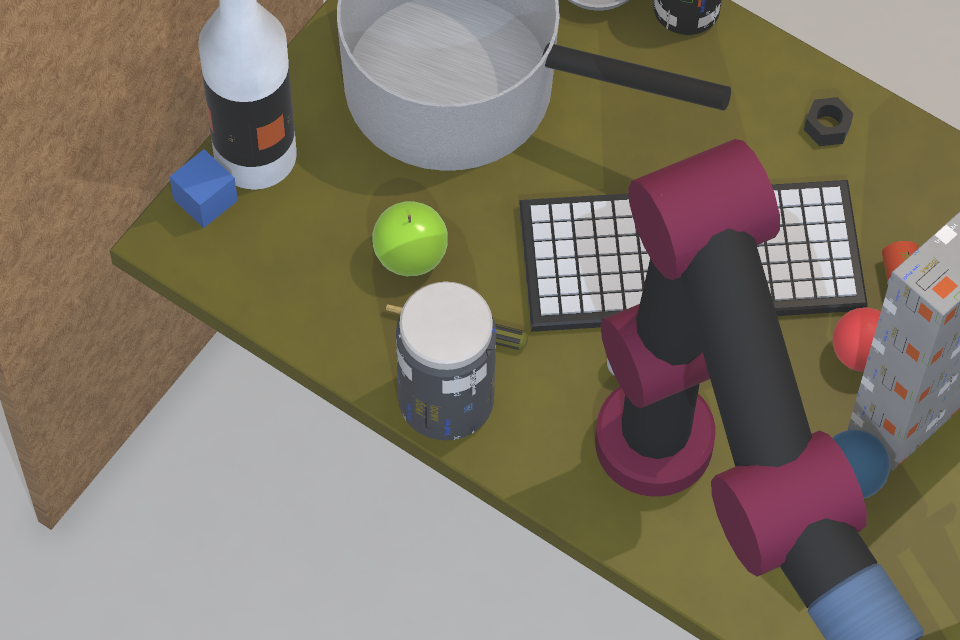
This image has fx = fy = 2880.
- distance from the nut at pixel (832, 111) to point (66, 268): 2.8 feet
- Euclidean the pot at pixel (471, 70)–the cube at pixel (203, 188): 0.9 feet
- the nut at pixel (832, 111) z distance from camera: 8.7 feet
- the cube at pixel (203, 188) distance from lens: 8.5 feet
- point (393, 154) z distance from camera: 8.7 feet
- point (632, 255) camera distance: 8.5 feet
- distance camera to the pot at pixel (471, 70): 8.8 feet
